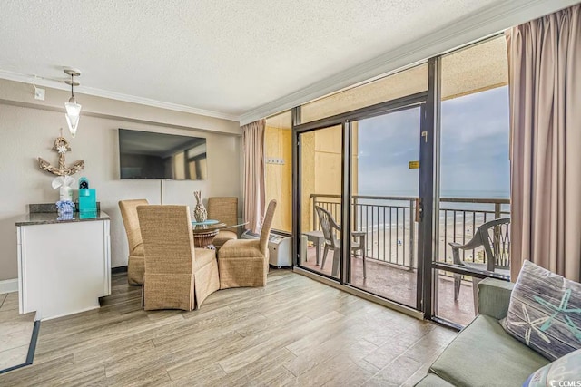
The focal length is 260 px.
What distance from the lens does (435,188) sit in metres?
2.40

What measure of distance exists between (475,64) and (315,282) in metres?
2.92

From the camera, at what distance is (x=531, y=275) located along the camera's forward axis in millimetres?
1422

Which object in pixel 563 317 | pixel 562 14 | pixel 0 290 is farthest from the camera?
pixel 0 290

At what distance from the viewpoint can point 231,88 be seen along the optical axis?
135 inches

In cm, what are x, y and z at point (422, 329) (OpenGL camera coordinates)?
(114, -118, -227)

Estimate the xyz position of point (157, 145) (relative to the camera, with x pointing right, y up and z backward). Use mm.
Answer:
(-2015, 729, -3982)

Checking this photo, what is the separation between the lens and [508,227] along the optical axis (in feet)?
7.27

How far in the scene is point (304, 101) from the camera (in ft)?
11.6

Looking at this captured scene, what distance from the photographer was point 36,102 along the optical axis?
3066 millimetres

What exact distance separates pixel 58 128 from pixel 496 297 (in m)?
4.86

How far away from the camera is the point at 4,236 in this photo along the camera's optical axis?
3164 millimetres

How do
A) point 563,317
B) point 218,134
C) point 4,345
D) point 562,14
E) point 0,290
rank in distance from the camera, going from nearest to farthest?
1. point 563,317
2. point 562,14
3. point 4,345
4. point 0,290
5. point 218,134

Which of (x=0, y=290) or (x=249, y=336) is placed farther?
(x=0, y=290)

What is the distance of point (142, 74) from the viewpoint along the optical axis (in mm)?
2971

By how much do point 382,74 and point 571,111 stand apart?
1.48 m

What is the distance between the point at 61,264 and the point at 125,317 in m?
0.81

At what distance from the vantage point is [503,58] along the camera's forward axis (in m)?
2.31

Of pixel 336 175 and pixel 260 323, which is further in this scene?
pixel 336 175

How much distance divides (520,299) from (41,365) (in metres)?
3.06

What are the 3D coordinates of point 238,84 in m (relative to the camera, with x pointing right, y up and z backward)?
(-0.66, 1.37, -3.31)

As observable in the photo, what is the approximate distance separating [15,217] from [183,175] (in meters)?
2.02

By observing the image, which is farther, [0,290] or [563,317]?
[0,290]
